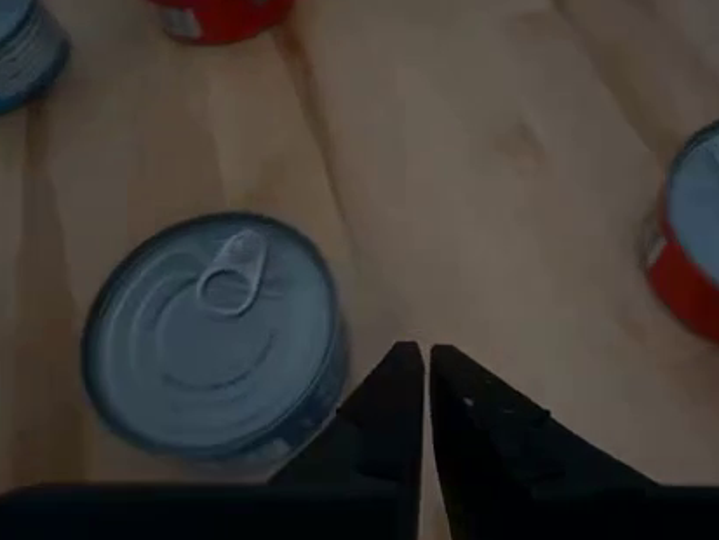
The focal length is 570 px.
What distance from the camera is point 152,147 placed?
0.27 meters

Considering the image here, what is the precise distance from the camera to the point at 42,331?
0.23m

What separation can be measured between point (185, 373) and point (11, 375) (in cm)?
8.9

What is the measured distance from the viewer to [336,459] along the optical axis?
0.206 ft

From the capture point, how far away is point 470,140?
9.67 inches

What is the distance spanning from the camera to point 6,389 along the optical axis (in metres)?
0.21

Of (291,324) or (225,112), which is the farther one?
(225,112)

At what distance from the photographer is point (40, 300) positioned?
0.763 ft

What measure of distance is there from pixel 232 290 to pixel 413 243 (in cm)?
7.5

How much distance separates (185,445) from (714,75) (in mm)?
265

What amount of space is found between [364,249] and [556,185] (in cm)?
8.3

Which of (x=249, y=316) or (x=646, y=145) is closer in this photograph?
(x=249, y=316)

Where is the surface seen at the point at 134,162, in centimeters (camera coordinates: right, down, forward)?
(-10.3, -4.9, 26.3)

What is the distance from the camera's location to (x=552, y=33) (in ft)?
0.89

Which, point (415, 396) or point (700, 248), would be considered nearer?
point (415, 396)

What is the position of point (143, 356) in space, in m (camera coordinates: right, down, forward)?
(-0.068, 0.027, 0.179)

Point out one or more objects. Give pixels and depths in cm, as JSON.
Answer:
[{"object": "silver-topped tin", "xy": [215, 330], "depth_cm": 18.1}]

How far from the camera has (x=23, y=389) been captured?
8.42 inches
